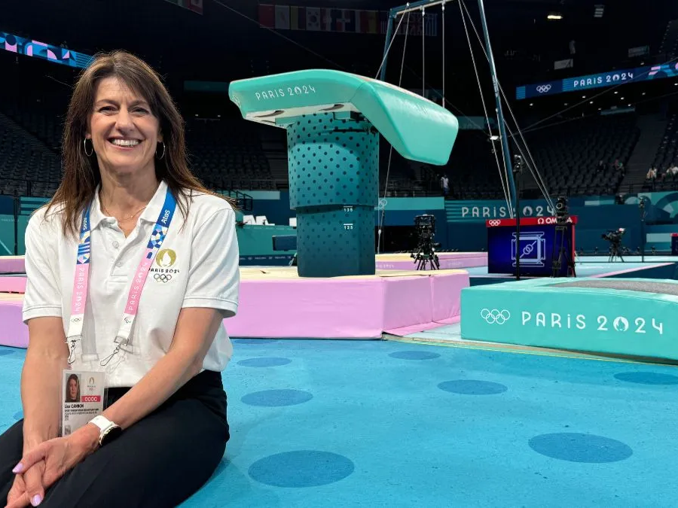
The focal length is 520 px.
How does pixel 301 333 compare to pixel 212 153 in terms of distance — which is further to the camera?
pixel 212 153

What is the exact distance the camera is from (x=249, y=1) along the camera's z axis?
17.1 m

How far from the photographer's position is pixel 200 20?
1726cm

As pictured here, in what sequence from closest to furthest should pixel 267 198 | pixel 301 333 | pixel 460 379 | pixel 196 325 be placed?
pixel 196 325 < pixel 460 379 < pixel 301 333 < pixel 267 198

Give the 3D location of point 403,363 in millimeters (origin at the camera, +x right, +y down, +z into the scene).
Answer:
(309, 525, 2503)

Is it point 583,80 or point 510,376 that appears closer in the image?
point 510,376

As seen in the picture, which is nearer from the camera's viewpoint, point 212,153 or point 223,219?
point 223,219

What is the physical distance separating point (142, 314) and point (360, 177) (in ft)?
7.97

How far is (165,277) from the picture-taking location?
1.15m

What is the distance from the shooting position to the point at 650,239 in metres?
13.1

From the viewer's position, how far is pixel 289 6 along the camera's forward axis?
57.1 ft

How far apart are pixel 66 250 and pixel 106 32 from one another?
64.1 ft

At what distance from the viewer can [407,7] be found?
6.13 meters

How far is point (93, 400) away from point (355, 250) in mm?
2553

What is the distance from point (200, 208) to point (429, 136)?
8.10 feet

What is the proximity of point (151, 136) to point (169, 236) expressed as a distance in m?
0.24

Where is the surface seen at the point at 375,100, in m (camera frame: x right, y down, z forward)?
(0.21, -0.90, 3.04)

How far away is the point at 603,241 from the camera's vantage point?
43.4ft

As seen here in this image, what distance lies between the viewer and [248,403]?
1899mm

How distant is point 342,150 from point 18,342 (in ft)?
7.52

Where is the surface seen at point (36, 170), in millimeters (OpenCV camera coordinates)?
(-8229, -2277, 14135)

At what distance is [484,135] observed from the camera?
69.0 ft

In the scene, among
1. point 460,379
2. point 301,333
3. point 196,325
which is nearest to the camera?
point 196,325
